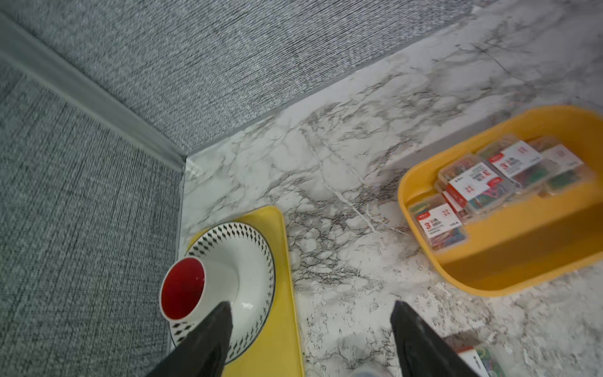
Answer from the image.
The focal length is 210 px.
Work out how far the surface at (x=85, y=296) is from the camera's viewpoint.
13.3 inches

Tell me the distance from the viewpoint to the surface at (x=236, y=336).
12.7 inches

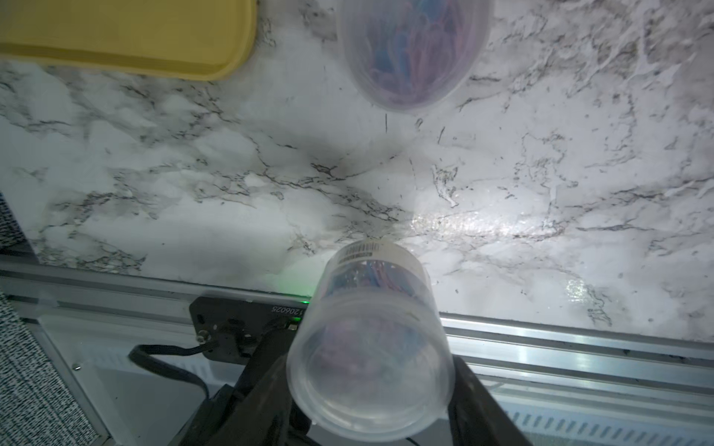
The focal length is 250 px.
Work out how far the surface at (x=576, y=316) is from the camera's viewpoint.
7.7 inches

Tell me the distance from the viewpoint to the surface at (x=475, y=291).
7.7 inches

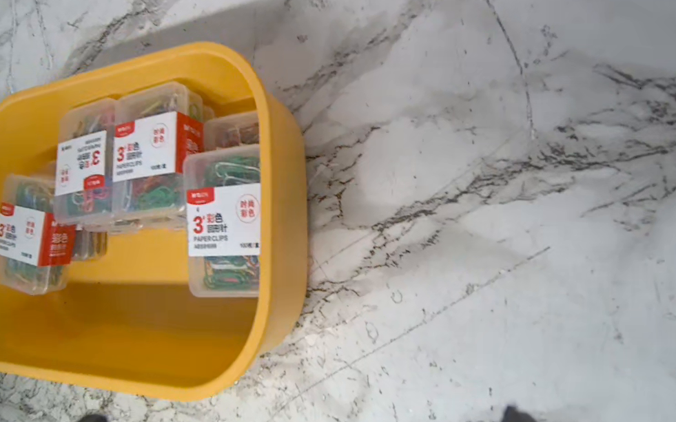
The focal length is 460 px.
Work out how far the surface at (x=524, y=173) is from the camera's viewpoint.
9.0 inches

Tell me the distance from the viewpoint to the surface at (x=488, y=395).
8.9 inches

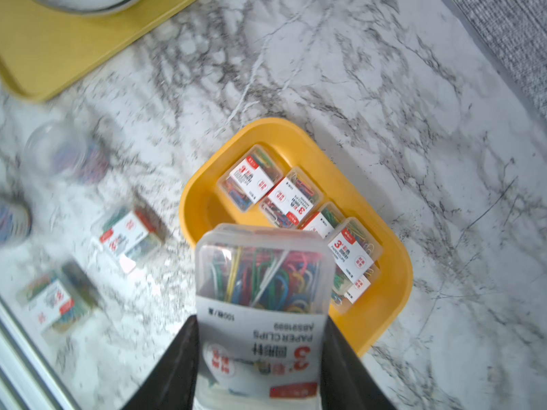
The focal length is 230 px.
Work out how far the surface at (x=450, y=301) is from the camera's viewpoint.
13.1 inches

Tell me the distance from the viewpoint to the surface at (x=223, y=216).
11.5 inches

